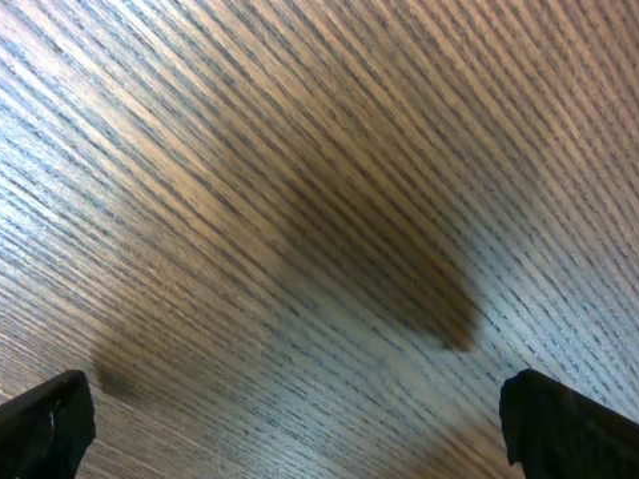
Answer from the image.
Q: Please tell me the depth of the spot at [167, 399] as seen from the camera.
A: 10.3 cm.
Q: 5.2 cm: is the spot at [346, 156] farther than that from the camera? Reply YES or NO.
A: YES.
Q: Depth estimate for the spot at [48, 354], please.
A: 9.5 cm.
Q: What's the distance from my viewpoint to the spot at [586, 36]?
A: 8.0 cm.
